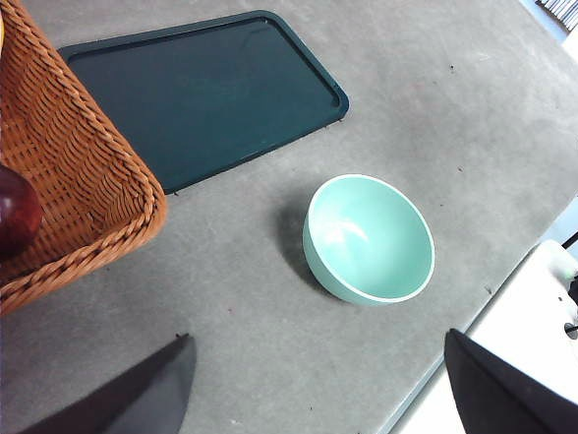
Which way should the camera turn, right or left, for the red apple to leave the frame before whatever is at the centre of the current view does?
right
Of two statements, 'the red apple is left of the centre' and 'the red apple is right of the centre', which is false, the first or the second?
the second
